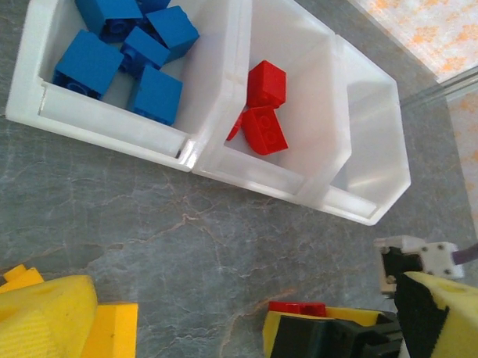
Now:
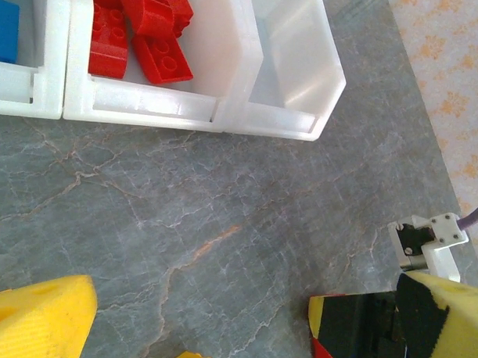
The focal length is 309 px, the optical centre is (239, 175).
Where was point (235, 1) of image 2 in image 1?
[336, 104]
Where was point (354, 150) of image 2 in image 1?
hidden
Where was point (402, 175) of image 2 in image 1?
hidden
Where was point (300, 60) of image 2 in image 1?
[370, 152]
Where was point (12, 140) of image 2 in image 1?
[147, 179]
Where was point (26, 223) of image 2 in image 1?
[143, 249]
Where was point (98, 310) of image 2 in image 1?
[177, 336]
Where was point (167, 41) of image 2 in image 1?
[269, 118]
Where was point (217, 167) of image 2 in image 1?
[286, 232]
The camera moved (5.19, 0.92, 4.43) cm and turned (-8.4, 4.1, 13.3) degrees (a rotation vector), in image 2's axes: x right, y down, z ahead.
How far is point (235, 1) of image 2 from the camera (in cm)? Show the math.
Same point in image 1: (336, 104)
Lens distortion: small
With the camera's turn undone = (336, 104) rotated by (8.4, -4.1, -13.3) degrees = (292, 37)
Disparity in x = 292 − 235 = 57 px
Pixels from centre = 292 − 239 = 53 px
Depth = (focal length × move right − pixels from centre × move ahead) / disparity = (309 × 5.19 − 53 × 4.43) / 57 = (1603.71 − 234.79) / 57 = 1368.92 / 57 = 24.0 cm
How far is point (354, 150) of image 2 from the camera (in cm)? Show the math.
Same point in image 1: hidden, so can't triangulate
Estimated depth ≈ 42.4 cm
